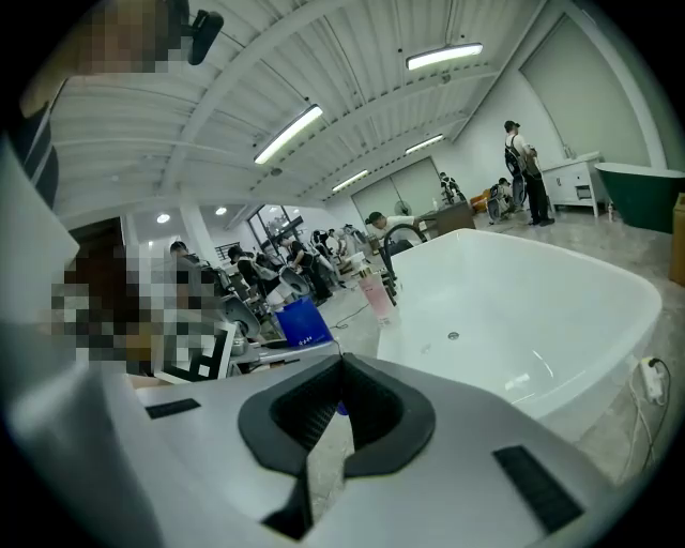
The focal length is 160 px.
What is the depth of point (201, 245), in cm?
181.0
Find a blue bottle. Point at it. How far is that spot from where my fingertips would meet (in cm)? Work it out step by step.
Where the fingertips would meet: at (333, 350), depth ≈ 10.7 cm
Blue bottle: at (302, 321), depth ≈ 19.3 cm
Ahead = object depth − fingertip depth = 19.3 − 10.7 = 8.6 cm
Right of the fingertips ≈ -4.4 cm
Down from the fingertips ≈ 0.6 cm
Straight-line distance = √(ahead² + right² + down²) = √(8.6² + (-4.4)² + 0.6²) = 9.7 cm
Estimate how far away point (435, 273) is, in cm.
129.9
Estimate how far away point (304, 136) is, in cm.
224.4
